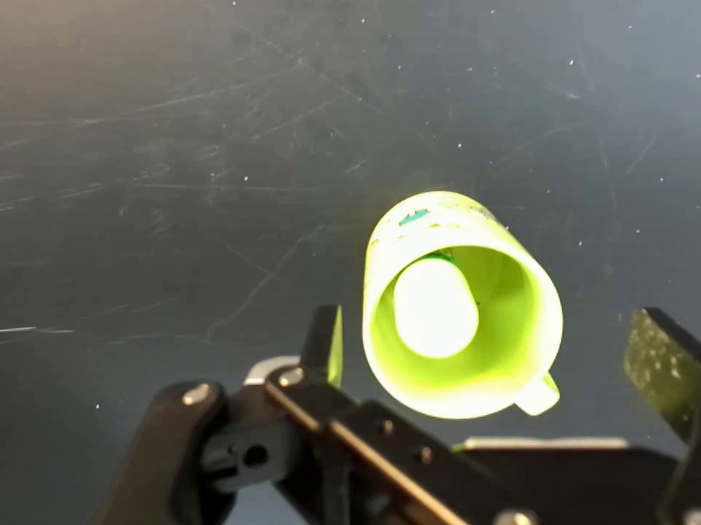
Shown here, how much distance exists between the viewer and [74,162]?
11.91 inches

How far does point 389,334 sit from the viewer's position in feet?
0.83

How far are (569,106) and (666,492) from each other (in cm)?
25.1

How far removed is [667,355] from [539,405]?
13.1cm

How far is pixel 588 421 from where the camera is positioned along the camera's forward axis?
351 mm

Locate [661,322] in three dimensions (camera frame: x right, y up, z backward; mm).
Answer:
(84, -16, -139)

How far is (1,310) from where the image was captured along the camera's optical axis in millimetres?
334

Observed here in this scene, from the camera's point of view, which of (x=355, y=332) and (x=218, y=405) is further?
(x=355, y=332)

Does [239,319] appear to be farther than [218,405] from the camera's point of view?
Yes

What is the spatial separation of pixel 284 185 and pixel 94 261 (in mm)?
120

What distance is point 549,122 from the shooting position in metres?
0.29

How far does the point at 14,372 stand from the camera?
34.8cm

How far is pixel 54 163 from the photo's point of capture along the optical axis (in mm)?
303

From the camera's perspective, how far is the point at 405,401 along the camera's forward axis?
235mm

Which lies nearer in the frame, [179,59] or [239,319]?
[179,59]

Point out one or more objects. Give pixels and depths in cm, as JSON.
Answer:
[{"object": "glue stick", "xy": [437, 309], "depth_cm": 19.7}]

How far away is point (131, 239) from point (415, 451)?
10.70 inches

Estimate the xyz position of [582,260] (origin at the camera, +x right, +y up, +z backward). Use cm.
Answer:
(13.9, 0.1, -31.3)
